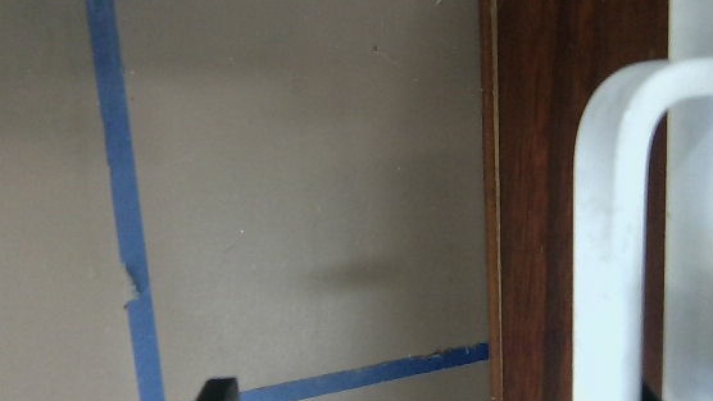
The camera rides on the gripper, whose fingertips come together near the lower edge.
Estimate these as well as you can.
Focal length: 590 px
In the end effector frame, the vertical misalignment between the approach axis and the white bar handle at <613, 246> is 4.5 centimetres up.
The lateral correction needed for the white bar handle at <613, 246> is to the right.
